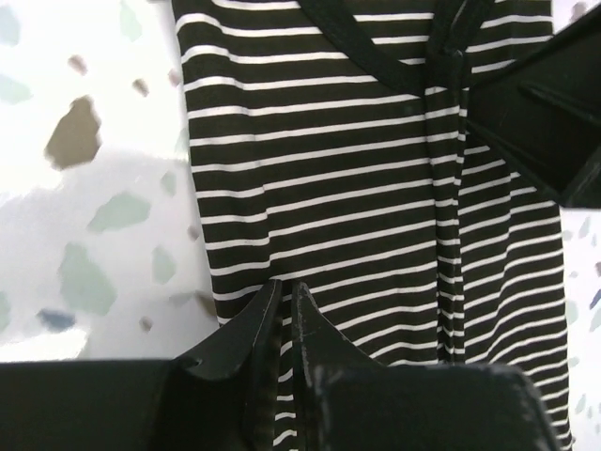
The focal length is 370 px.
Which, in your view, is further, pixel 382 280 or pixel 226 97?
pixel 382 280

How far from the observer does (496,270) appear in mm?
190

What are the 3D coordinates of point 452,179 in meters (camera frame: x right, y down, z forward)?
(0.067, -0.022, 0.169)

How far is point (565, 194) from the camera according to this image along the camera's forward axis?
0.388 feet

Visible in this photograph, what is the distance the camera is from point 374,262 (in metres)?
0.166

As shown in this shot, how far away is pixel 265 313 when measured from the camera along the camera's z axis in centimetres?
11.1

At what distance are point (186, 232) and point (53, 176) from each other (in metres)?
0.047

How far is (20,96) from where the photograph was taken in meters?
0.115

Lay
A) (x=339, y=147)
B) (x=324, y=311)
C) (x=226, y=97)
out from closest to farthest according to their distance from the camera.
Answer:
(x=324, y=311) → (x=226, y=97) → (x=339, y=147)

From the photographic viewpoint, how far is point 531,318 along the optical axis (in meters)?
0.207

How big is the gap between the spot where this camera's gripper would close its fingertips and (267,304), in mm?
29

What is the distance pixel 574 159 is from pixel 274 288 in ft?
0.361

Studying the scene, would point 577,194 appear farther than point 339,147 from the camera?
No

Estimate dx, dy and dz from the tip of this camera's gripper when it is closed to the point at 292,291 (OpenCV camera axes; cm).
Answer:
(0.3, 0.0, -0.5)

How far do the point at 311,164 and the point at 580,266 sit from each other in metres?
0.193

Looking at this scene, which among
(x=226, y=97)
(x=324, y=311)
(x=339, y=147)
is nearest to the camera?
(x=324, y=311)

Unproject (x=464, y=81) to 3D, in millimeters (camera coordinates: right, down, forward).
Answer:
(71, -67, 164)

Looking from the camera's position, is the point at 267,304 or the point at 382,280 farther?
the point at 382,280

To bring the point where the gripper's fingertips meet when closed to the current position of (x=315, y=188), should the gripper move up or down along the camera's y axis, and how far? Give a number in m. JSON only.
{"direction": "up", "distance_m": 0.041}

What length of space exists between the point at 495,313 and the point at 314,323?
138 mm

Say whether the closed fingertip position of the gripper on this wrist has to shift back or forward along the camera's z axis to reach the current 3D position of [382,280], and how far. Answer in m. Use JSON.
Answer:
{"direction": "forward", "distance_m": 0.020}

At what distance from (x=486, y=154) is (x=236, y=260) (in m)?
0.132

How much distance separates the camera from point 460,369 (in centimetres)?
3.3

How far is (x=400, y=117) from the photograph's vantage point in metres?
0.162

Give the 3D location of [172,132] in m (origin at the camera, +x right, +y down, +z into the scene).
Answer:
(-0.049, -0.035, 0.133)

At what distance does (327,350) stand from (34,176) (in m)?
0.110

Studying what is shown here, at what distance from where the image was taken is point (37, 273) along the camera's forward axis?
0.399 ft
